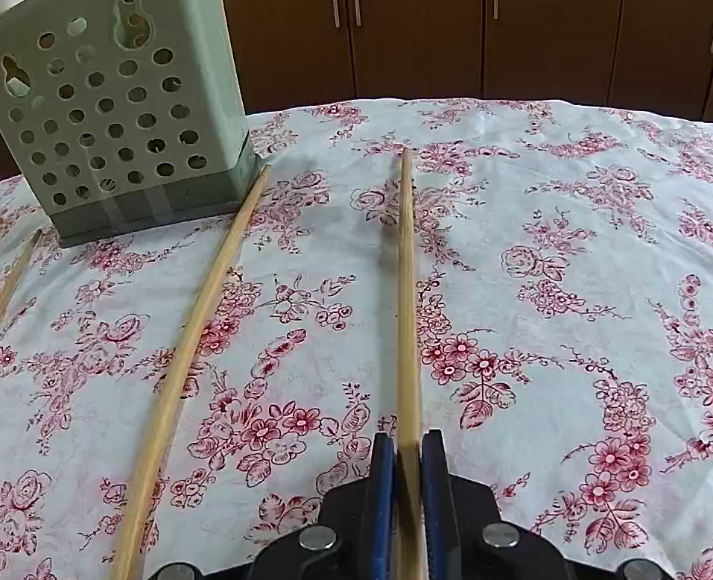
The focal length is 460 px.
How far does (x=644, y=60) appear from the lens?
1.074 metres

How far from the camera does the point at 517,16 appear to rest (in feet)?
3.494

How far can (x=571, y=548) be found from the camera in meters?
0.097

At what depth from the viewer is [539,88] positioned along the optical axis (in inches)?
47.59

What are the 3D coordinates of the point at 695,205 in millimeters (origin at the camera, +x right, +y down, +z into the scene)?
(185, -52, 202)

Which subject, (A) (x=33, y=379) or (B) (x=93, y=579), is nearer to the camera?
(B) (x=93, y=579)

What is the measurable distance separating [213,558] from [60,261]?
0.647ft

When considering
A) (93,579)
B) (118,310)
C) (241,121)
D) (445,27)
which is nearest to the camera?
(93,579)

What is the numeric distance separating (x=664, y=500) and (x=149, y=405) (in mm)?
170

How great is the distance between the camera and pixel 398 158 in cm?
24.7

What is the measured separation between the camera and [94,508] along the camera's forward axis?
120 millimetres

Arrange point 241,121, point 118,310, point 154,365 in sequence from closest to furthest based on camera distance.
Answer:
point 154,365, point 118,310, point 241,121

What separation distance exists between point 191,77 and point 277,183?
0.263 ft

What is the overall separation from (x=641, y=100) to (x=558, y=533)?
4.982 feet

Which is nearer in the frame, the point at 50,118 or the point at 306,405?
the point at 306,405

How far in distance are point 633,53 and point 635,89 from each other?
0.127m

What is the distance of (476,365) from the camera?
0.144 metres

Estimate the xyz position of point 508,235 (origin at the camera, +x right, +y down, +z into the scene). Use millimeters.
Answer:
(65, -25, 192)

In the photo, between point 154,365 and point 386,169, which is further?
point 386,169

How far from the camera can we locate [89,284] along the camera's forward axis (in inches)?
8.04

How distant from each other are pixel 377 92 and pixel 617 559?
4.447 feet

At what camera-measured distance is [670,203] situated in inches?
7.97

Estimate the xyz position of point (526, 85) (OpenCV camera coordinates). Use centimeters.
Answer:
(48.5, -62.1, 120.9)
